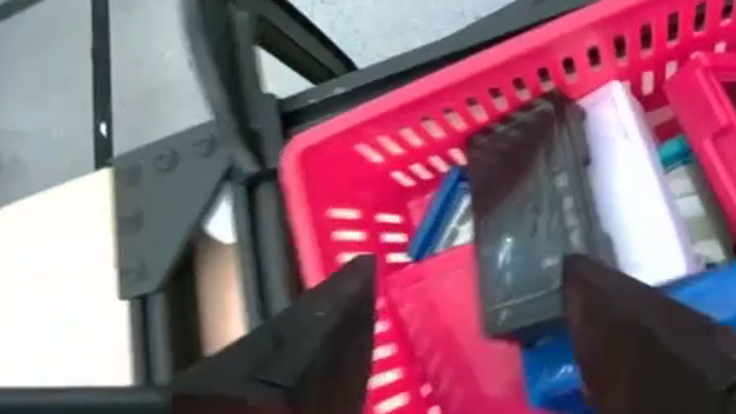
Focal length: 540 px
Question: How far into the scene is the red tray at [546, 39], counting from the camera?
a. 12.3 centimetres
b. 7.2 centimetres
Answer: a

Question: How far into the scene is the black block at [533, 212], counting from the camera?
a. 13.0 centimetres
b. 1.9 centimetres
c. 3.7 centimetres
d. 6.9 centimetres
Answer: a

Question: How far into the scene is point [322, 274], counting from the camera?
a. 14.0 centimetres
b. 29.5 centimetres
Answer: a

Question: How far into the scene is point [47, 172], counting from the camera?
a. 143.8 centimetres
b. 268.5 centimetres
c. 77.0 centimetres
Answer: a

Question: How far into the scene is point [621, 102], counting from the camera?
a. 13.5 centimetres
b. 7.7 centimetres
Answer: a

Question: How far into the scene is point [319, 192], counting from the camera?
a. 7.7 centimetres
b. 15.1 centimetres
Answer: b

